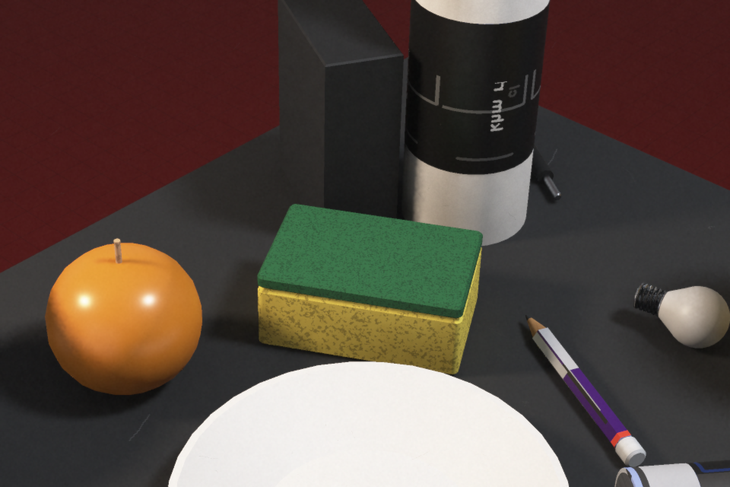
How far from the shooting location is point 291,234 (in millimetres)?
610

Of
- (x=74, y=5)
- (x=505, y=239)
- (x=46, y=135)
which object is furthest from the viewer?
(x=74, y=5)

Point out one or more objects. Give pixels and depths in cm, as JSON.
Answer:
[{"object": "pencil", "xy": [587, 396], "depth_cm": 57.5}, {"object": "bulb", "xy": [687, 313], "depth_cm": 59.9}]

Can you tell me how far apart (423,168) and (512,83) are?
0.061 metres

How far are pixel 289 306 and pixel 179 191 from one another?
0.134 metres

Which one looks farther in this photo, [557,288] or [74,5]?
[74,5]

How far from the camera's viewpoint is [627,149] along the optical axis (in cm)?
74.1

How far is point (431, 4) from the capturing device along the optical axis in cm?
60.7

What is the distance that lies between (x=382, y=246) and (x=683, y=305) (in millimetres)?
128

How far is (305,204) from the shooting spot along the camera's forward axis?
0.685 metres

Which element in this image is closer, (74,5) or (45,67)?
(45,67)

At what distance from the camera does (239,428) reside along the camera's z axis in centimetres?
54.3

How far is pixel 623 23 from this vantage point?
2.434m

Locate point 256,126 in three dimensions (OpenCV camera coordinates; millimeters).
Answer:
(-161, -173, 2137)

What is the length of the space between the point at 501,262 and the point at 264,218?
115 mm

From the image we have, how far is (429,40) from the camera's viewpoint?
2.023 feet

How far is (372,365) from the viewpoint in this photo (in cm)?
56.7

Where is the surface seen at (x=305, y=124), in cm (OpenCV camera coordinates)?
(-2.7, -5.4, 65.9)
